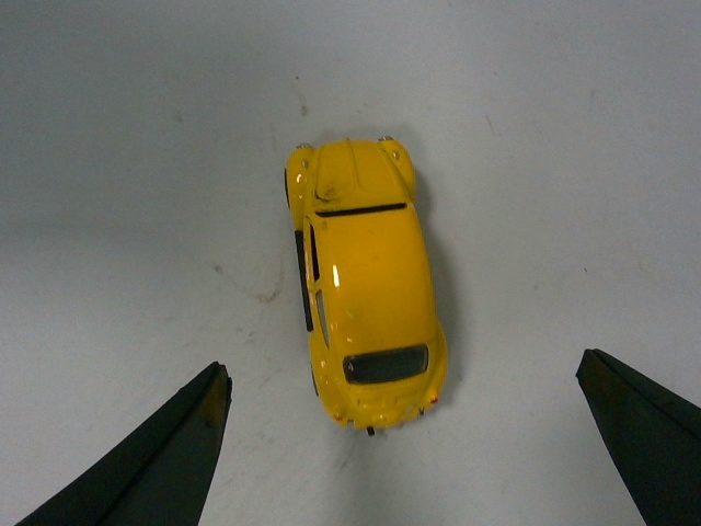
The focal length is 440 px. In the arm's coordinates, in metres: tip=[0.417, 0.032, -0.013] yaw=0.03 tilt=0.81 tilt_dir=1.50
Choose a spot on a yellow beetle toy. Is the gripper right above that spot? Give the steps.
Yellow beetle toy: pixel (365, 286)
Spot straight below the gripper: (366, 372)
Offset right in the picture ~ -0.001 m
Offset up in the picture ~ 0.025 m
Picture right, in the arm's axes = (cos(yaw), sin(yaw)) = (cos(0.03), sin(0.03)) = (1.000, 0.030)
Picture up, in the arm's axes = (-sin(yaw), cos(yaw)) = (-0.030, 1.000)
Move = offset right * picture right + offset up * picture up = -0.001 * (1.000, 0.030) + 0.025 * (-0.030, 1.000) = (-0.002, 0.025) m
Target = tip + move = (0.417, 0.032) + (-0.002, 0.025) = (0.415, 0.057) m
Length of the move = sqrt((-0.002)**2 + 0.025**2) = 0.025 m
Lined up (within 0.02 m)? 0.025 >= 0.02, so no
